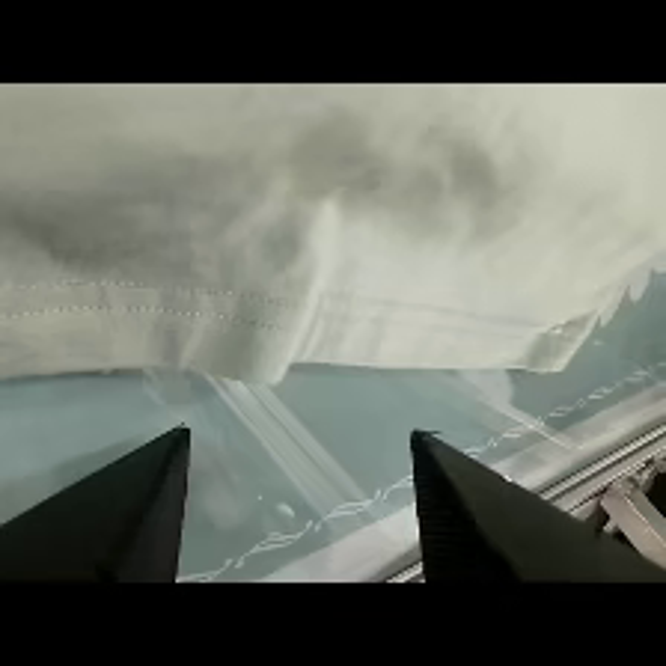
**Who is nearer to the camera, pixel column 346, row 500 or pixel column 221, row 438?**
Pixel column 221, row 438

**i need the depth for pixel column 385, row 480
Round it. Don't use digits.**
Thirty centimetres

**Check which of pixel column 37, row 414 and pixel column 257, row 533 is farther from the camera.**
Pixel column 257, row 533

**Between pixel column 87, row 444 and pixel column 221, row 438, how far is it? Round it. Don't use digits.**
Four centimetres

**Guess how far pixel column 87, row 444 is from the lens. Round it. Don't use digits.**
Eighteen centimetres

